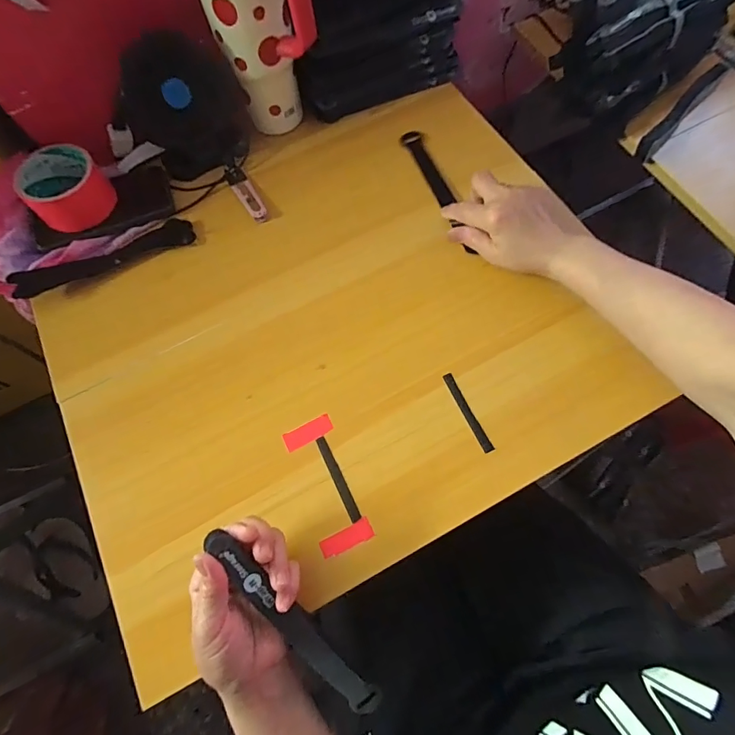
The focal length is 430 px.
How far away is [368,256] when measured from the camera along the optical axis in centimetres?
47.1

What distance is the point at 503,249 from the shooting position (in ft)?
1.444

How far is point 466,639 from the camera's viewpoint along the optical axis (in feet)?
1.574

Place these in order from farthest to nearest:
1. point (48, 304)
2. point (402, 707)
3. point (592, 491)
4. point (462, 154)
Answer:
point (592, 491) → point (462, 154) → point (48, 304) → point (402, 707)

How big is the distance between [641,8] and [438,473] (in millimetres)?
575

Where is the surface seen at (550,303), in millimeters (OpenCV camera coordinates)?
(183, -64, 424)

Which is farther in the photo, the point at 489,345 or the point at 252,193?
the point at 252,193

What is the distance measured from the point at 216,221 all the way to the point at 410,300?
0.262 m

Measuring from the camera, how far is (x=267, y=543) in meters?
0.324

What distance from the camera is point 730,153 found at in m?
0.628

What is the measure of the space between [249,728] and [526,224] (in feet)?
1.632

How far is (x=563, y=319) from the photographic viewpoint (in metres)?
0.417

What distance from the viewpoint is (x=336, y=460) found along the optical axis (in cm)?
40.6

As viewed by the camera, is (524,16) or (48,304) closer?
(48,304)

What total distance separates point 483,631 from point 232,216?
0.566 m

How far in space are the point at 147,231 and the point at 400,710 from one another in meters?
0.607

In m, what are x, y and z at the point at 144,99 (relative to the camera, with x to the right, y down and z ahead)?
(-0.258, -0.309, 0.491)

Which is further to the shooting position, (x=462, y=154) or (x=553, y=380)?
(x=462, y=154)

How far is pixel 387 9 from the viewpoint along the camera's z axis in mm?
556

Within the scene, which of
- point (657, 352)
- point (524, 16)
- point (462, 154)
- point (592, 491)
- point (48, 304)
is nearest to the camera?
point (657, 352)

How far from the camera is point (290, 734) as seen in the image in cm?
32.4

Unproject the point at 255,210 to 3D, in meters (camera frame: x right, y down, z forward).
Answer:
(-0.134, -0.189, 0.512)

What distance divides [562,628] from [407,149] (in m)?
0.583
